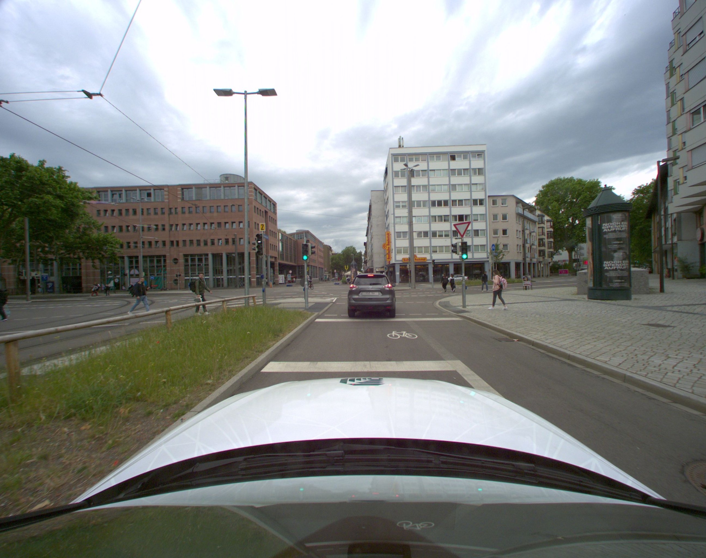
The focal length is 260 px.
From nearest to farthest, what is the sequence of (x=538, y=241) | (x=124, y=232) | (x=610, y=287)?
1. (x=610, y=287)
2. (x=124, y=232)
3. (x=538, y=241)

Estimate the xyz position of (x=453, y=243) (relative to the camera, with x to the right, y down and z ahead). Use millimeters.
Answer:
(17558, -6253, 48699)

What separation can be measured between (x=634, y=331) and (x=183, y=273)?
2385 inches

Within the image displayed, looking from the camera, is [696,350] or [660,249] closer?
[696,350]

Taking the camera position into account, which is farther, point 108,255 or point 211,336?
point 108,255

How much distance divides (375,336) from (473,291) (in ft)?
65.0

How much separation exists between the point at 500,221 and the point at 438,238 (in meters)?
11.9

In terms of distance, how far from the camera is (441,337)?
645cm

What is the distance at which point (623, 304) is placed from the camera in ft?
35.5

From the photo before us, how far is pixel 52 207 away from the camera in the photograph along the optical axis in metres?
27.9

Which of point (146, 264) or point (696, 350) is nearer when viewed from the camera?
point (696, 350)

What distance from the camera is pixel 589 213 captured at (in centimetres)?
1278

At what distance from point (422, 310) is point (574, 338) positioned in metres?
6.52

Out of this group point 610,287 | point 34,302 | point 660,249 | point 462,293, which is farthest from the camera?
point 34,302

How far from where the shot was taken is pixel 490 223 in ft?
161

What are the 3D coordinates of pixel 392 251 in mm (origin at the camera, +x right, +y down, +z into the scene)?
(6556, -4820, 50363)

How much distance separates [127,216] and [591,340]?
68413 millimetres

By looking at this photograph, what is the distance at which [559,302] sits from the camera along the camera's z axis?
1237cm

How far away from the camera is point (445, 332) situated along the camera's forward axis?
713 cm

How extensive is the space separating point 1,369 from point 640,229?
306 ft

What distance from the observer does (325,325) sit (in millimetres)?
8419

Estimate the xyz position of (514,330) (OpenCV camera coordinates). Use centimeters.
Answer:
(401, 135, 677)

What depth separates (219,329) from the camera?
5603 mm
